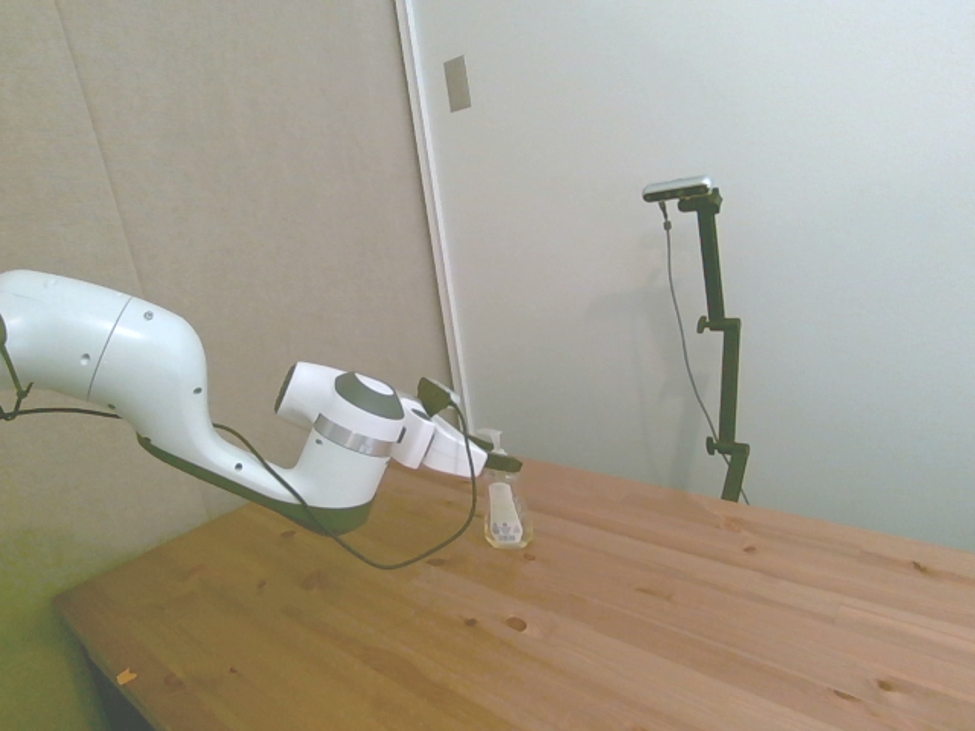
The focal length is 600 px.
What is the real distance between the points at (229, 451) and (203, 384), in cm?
7.3
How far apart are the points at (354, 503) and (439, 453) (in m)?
0.143
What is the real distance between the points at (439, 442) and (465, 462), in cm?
4.2
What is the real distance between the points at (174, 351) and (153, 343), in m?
0.017
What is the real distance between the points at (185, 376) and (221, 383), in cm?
3.0
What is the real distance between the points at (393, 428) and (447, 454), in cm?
10.4
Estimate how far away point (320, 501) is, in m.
0.642
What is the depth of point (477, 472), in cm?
77.1
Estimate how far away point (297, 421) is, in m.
0.729
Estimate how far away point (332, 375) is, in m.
0.689
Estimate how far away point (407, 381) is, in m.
0.693
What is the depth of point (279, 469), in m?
0.586
